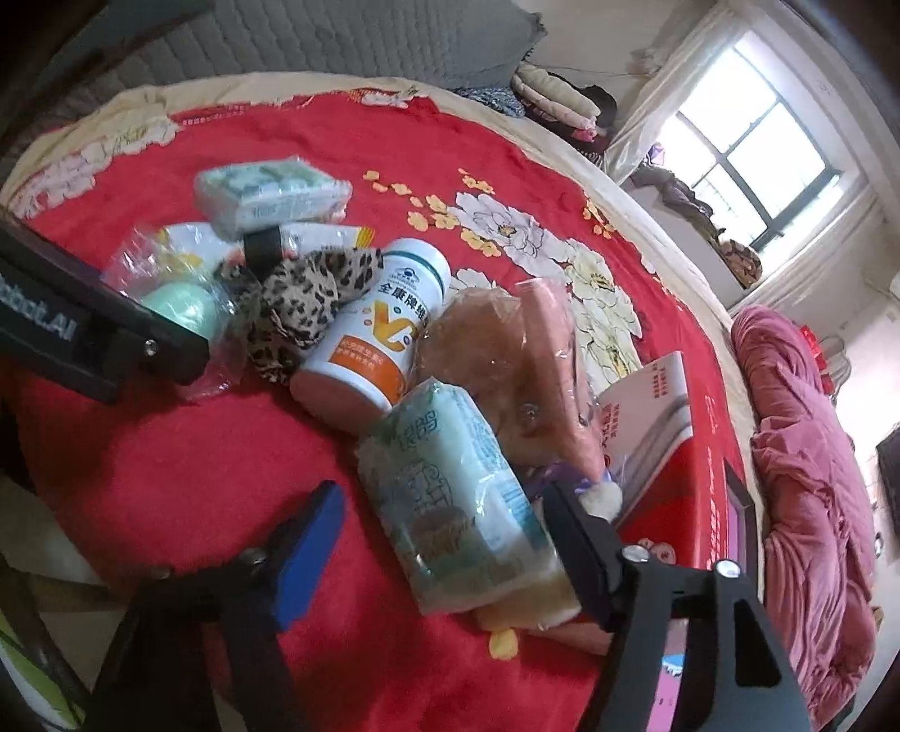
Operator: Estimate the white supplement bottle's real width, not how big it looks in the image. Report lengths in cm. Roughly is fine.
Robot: 4
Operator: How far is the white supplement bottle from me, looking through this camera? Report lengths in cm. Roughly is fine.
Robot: 13
